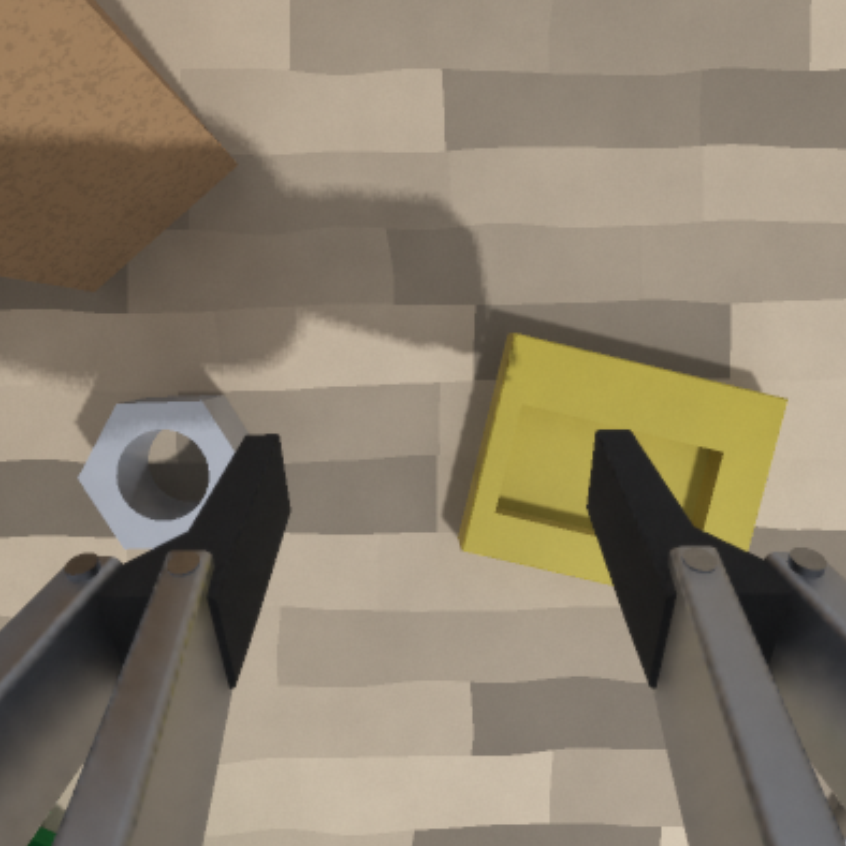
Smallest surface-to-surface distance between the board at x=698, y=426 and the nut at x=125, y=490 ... 61 mm
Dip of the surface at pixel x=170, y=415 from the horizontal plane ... 0°
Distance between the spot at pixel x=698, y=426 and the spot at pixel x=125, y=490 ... 157 mm
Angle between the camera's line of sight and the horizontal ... 83°
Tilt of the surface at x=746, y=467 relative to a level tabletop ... 0°
